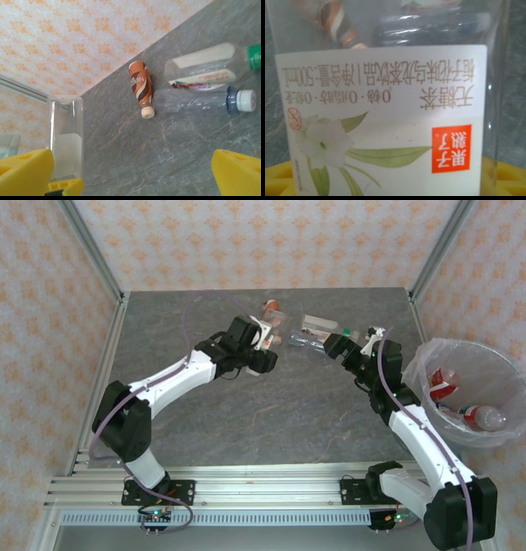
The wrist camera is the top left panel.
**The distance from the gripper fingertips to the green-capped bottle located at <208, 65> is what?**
roughly 25.0 cm

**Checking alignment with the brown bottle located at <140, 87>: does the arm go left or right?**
right

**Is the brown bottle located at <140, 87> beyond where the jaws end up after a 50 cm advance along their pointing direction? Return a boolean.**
false

